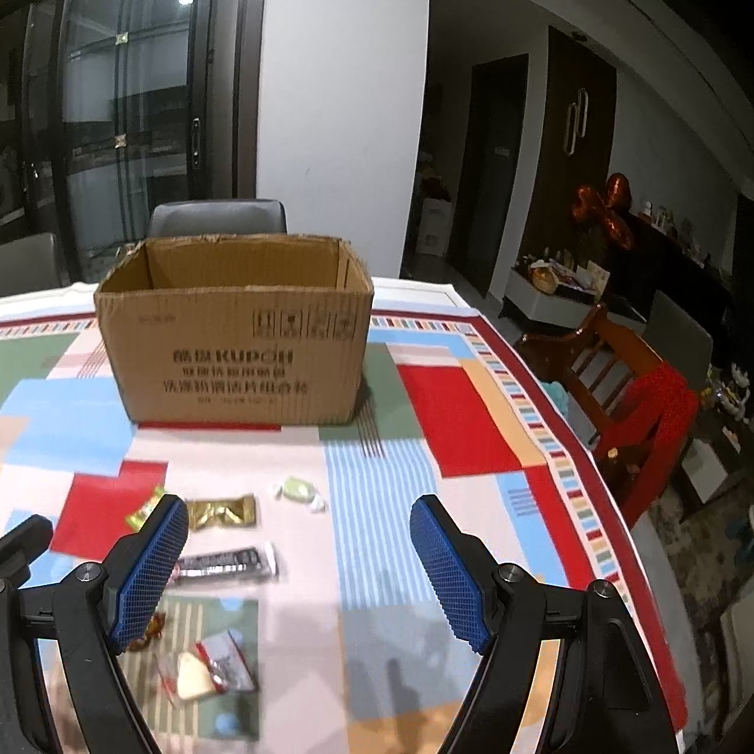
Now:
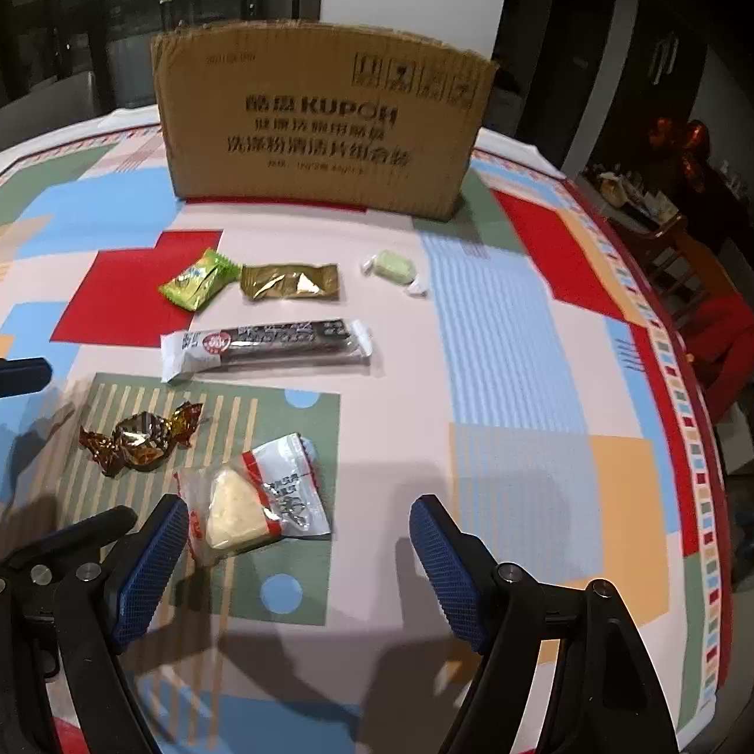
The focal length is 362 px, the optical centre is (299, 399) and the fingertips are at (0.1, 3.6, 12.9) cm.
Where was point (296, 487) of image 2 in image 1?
[230, 663]
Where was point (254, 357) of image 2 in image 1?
[196, 578]
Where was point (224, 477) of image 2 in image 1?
[185, 657]
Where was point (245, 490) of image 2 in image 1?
[199, 666]
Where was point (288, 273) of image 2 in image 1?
[217, 508]
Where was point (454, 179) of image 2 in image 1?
[349, 391]
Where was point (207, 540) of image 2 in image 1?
[179, 694]
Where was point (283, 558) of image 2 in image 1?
[227, 704]
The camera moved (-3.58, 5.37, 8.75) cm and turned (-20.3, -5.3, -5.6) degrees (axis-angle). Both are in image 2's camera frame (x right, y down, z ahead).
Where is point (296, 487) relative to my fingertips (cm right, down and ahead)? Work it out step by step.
Match in image 1: (230, 663)
Lens distortion: too large to triangulate
Depth by eye ≈ 14.2 cm
Right of the camera = (x - centre x) × depth / focal length = (296 - 299) × 14.2 / 362 = -0.1 cm
Down from the camera = (y - centre y) × depth / focal length = (487 - 399) × 14.2 / 362 = 3.5 cm
Offset = (right, down, depth) - fingertips = (-0.1, 3.5, 14.2) - (0.1, 3.6, 12.9) = (-0.2, -0.1, 1.3) cm
Between the fingers? maybe
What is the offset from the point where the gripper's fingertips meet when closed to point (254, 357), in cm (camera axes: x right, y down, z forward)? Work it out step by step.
Match in image 1: (196, 578)
Lens distortion: too large to triangulate
Depth by eye ≈ 17.0 cm
Right of the camera = (x - centre x) × depth / focal length = (254 - 299) × 17.0 / 362 = -2.1 cm
Down from the camera = (y - centre y) × depth / focal length = (357 - 399) × 17.0 / 362 = -2.0 cm
Offset = (right, down, depth) - fingertips = (-2.1, -2.0, 17.0) - (0.1, 3.6, 12.9) = (-2.2, -5.6, 4.1) cm
Between the fingers? no
